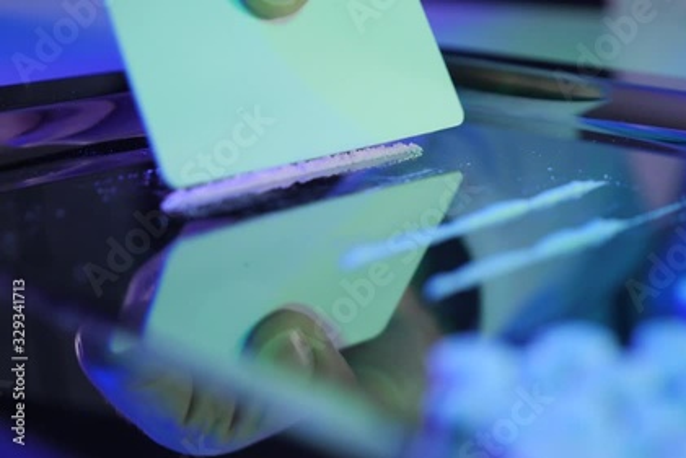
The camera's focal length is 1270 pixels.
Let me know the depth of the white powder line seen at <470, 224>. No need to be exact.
212 mm or so.

